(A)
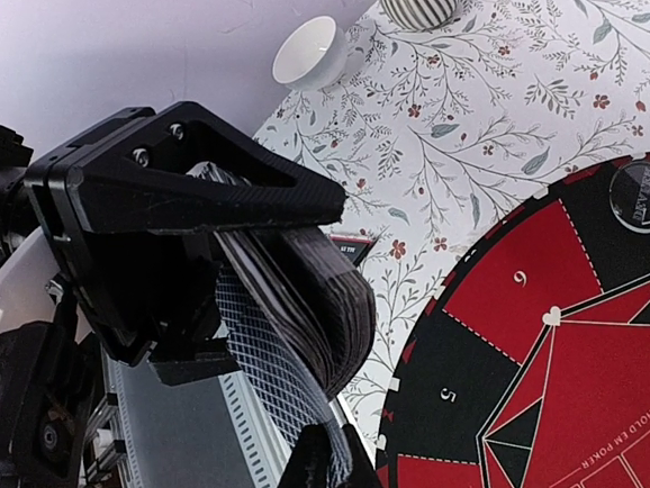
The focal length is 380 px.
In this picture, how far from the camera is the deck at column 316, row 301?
Around 9.9 cm.
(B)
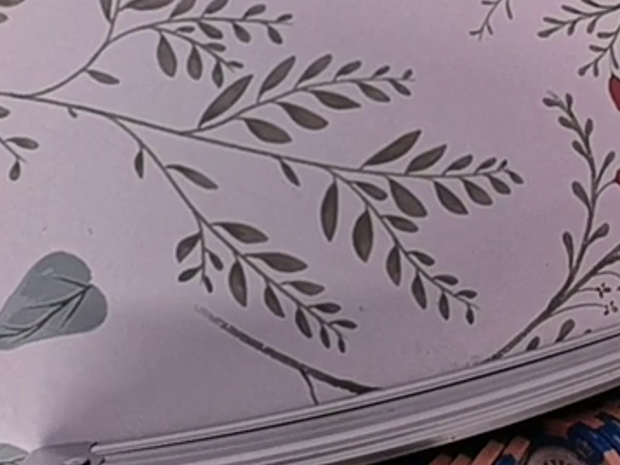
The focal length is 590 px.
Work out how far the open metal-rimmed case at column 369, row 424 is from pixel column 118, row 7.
Around 10.3 cm.
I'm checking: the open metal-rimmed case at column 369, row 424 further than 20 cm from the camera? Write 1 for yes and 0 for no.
0
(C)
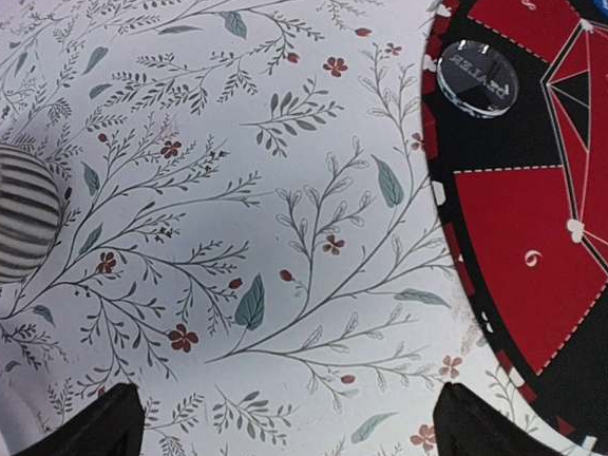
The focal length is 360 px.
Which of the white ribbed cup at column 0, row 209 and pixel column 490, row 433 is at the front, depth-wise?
Pixel column 490, row 433.
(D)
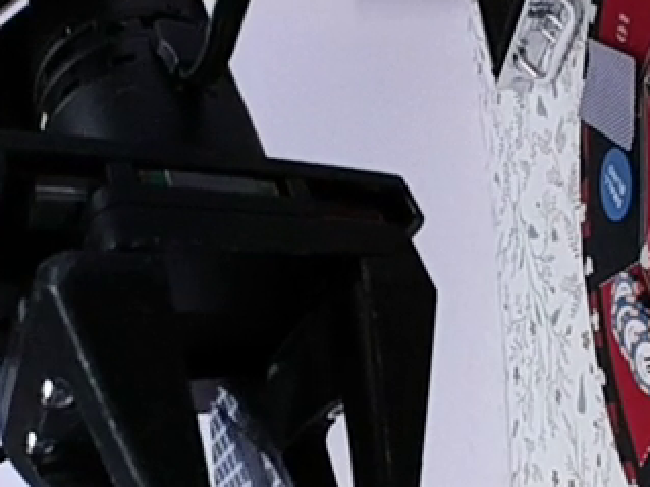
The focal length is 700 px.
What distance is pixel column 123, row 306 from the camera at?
Around 10.4 cm.
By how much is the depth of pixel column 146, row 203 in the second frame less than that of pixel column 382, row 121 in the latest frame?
69.5 cm.
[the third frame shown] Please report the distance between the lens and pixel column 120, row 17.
Around 26.4 cm.
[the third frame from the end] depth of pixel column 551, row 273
Around 13.8 cm.
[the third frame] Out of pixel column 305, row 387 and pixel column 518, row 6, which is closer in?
Pixel column 305, row 387.
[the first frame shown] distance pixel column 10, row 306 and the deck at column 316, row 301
Around 10.1 cm.
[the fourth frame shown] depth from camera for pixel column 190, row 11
Around 18.3 cm.
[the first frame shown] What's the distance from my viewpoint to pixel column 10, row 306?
Around 9.5 cm.
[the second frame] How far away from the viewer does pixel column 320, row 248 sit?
Around 12.9 cm.
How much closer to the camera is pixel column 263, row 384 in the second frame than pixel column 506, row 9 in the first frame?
23.4 cm.
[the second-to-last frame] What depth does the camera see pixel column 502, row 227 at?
Around 20.3 cm.
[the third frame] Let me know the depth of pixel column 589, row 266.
Around 19.3 cm.
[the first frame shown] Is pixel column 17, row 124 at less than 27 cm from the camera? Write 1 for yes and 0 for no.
0
